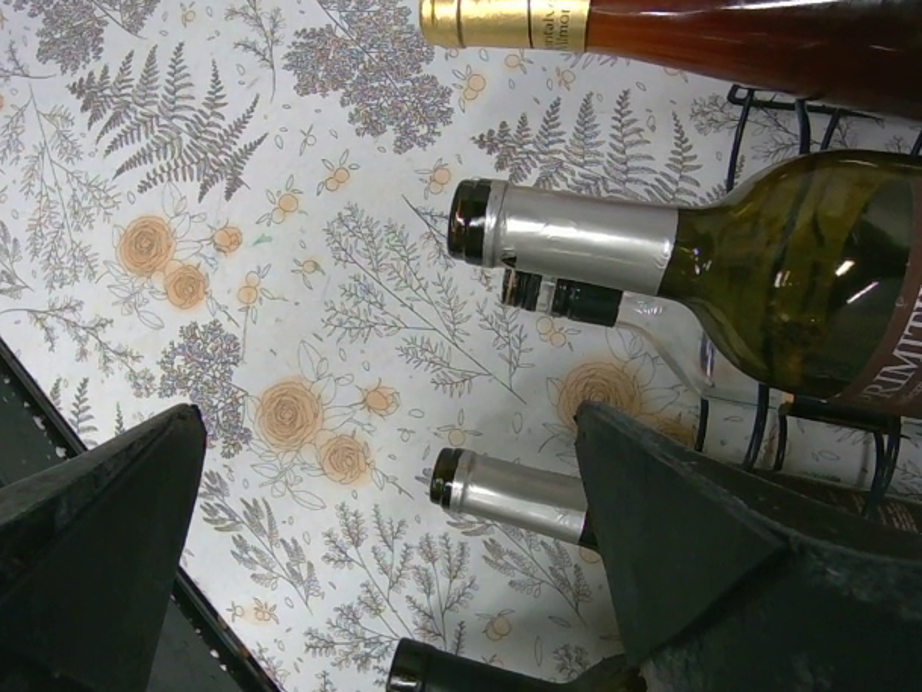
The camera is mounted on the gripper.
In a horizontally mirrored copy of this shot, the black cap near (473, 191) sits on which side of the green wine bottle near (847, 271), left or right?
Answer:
right
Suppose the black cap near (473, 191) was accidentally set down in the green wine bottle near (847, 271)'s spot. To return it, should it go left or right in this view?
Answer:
left
